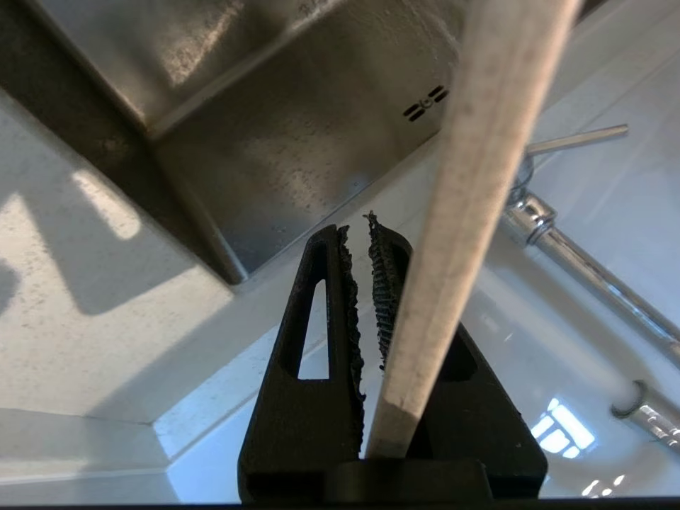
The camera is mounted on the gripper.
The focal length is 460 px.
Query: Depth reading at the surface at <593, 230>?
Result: Approx. 47.1 centimetres.
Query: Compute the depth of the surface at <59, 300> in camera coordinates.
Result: Approx. 25.4 centimetres.
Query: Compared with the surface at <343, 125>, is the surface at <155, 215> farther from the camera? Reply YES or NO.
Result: NO.
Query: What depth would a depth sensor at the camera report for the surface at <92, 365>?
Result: Approx. 31.8 centimetres.
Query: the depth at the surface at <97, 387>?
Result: Approx. 34.3 centimetres.
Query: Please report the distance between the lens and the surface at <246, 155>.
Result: Approx. 45.0 centimetres.
